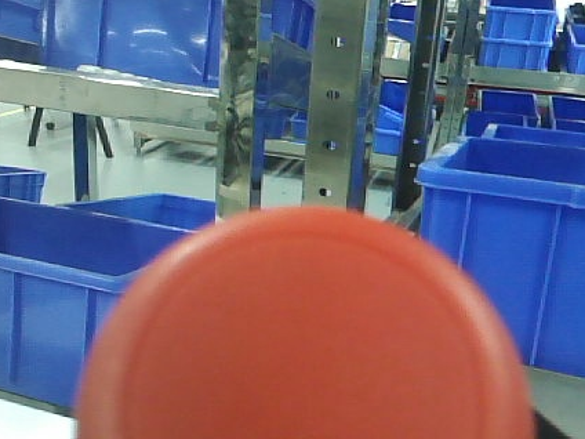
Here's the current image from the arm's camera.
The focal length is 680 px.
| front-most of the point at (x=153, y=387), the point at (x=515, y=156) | point at (x=153, y=387) |
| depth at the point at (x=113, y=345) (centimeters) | 7.2 |
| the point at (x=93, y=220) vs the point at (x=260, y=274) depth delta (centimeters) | 108.0 |
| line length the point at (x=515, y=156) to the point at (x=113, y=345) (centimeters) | 93.4 |
